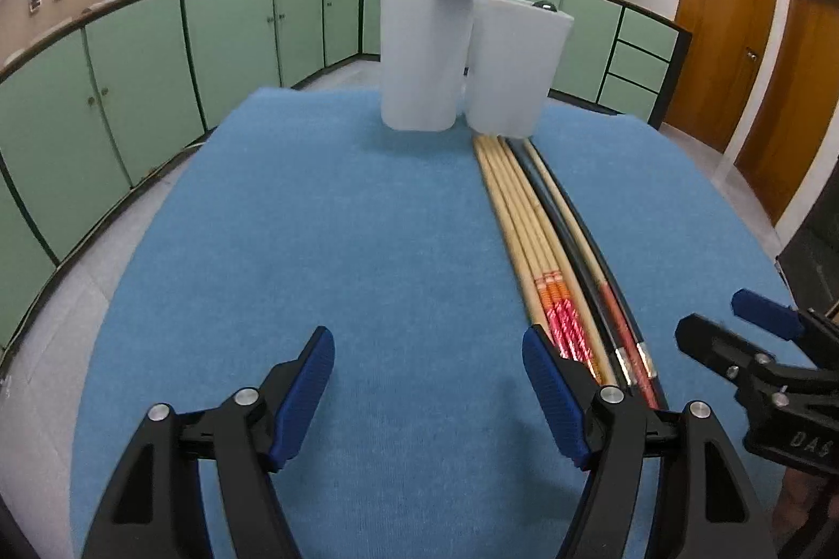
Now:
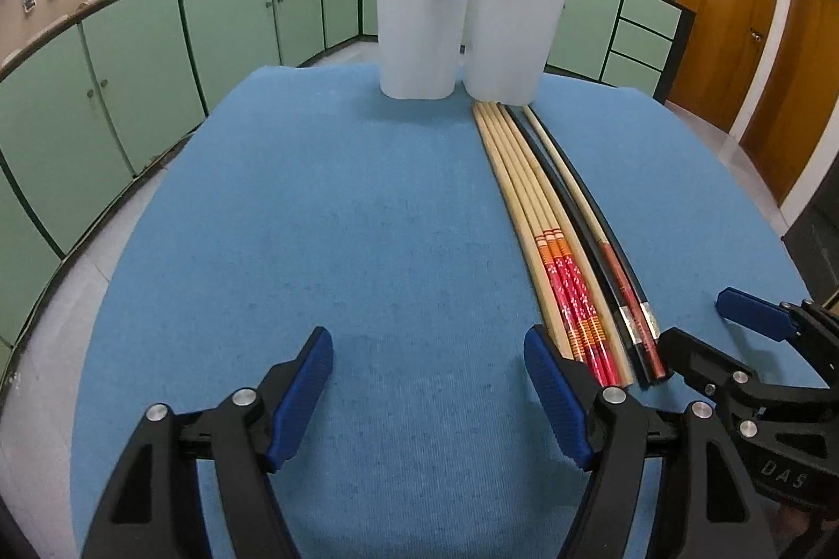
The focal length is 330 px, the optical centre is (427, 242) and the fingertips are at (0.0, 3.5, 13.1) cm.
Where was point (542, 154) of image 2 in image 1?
[542, 191]
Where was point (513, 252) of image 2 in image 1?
[512, 293]
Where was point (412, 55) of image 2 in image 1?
[414, 86]
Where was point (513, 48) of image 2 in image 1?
[516, 80]
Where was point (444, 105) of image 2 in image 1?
[445, 138]
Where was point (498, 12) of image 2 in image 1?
[501, 45]
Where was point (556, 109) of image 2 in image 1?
[556, 142]
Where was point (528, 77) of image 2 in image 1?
[530, 110]
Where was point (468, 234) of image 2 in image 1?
[467, 274]
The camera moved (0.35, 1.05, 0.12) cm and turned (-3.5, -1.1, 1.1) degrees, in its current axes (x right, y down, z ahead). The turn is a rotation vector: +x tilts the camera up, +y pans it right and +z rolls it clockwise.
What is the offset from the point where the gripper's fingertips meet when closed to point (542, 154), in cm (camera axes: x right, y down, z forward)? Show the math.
Same point in image 1: (542, 191)
Lens distortion: too large to triangulate
Depth ~ 21.3 cm
Right of the camera ~ 7.9 cm
Down from the camera ~ -6.1 cm
From the fingertips = (right, down, depth) - fingertips = (7.9, -6.1, 21.3) - (0.0, 3.5, 13.1) = (7.9, -9.6, 8.2) cm
Between the fingers? no
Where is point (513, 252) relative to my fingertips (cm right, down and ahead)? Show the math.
Same point in image 1: (512, 293)
Lens distortion: too large to triangulate
Depth ~ 15.7 cm
Right of the camera = (x - centre x) * depth / focal length = (513 - 427) * 15.7 / 330 = 4.1 cm
Down from the camera = (y - centre y) * depth / focal length = (252 - 242) * 15.7 / 330 = 0.5 cm
From the fingertips = (right, down, depth) - fingertips = (4.1, 0.5, 15.7) - (0.0, 3.5, 13.1) = (4.1, -3.0, 2.6) cm
Between the fingers? no
